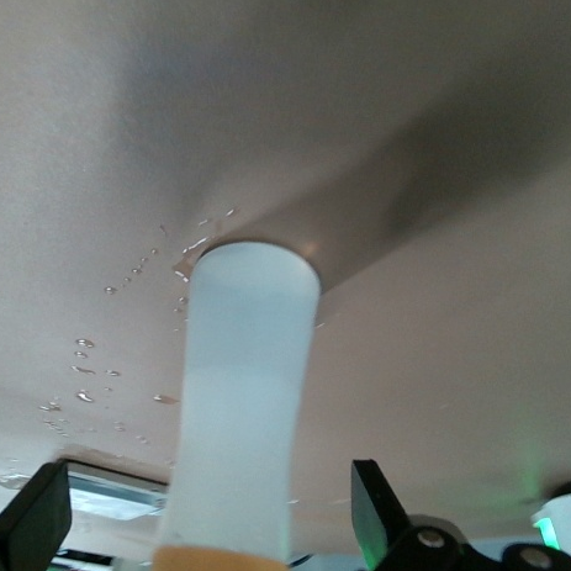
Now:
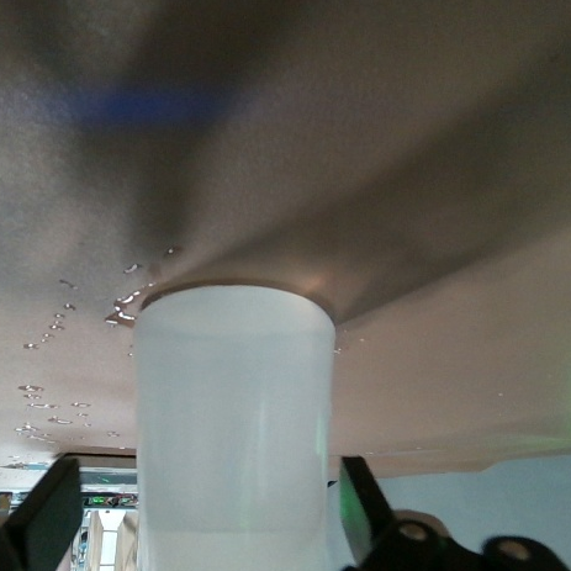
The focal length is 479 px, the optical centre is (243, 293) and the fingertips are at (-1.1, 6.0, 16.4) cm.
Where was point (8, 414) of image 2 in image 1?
[45, 381]
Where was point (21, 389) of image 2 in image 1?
[76, 343]
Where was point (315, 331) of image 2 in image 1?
[305, 295]
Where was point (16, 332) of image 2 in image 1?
[108, 271]
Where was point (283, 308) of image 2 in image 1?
[290, 270]
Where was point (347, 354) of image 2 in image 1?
[325, 329]
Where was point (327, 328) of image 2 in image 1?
[314, 294]
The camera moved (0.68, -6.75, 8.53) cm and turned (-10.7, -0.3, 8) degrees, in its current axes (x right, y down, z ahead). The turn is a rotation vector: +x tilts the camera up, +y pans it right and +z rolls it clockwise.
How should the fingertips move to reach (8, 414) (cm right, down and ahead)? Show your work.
Match in image 1: (45, 381)
Lens distortion: small
Corrected for the turn = (45, 381) rotated by (10.7, 0.3, -8) degrees = (60, 317)
Parallax in y = 317 − 414 = -97 px
Pixels from centre = 317 − 293 = 24 px
Depth = (focal length × move down − pixels from centre × move ahead) / parallax = (479 × (-6.75) − 24 × 8.53) / (-97) = (-3233.25 − 204.72) / (-97) = -3437.97 / (-97) = 35.4 cm
Right of the camera ≈ -17.6 cm
Down from the camera ≈ 9.1 cm
Offset = (right, down, depth) − fingertips = (-17.6, 9.1, 35.4) − (-1.1, 6.0, 16.4) = (-16.5, 3.1, 19.0) cm
If I closed now, would that point be between the fingertips? no
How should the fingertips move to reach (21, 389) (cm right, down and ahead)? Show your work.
Match in image 1: (76, 343)
Lens distortion: small
Corrected for the turn = (76, 343) rotated by (10.7, 0.3, -8) degrees = (82, 276)
Parallax in y = 276 − 389 = -113 px
Pixels from centre = 276 − 293 = -17 px
Depth = (focal length × move down − pixels from centre × move ahead) / parallax = (479 × (-6.75) − (-17) × 8.53) / (-113) = (-3233.25 − (-145.01)) / (-113) = -3088.24 / (-113) = 27.3 cm
Right of the camera ≈ -12.8 cm
Down from the camera ≈ 5.5 cm
Offset = (right, down, depth) − fingertips = (-12.8, 5.5, 27.3) − (-1.1, 6.0, 16.4) = (-11.7, -0.5, 10.9) cm
If I closed now, would that point be between the fingertips? no
